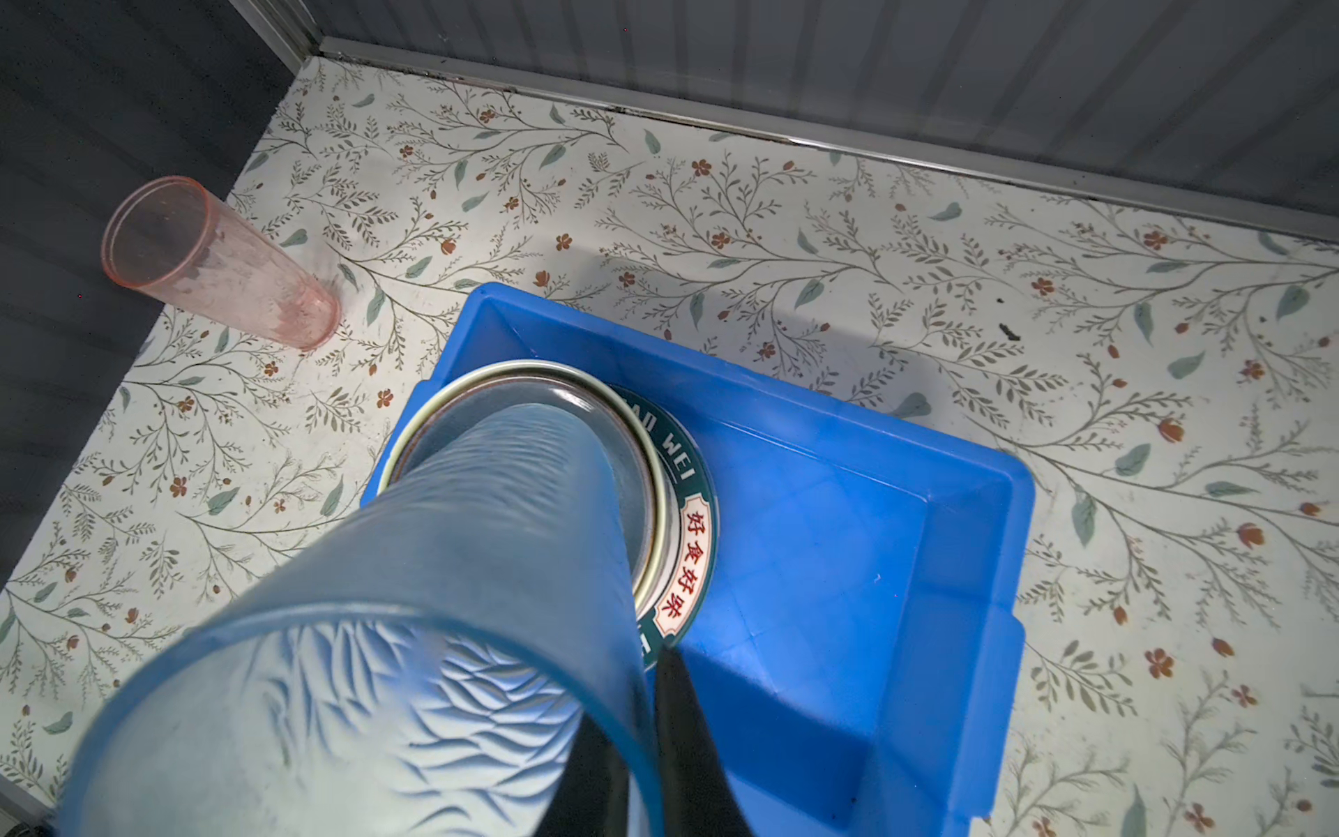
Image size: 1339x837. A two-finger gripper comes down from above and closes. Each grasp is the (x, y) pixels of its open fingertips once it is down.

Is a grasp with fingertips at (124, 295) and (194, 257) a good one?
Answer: Yes

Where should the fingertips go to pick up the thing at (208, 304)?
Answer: [[162, 310], [232, 203]]

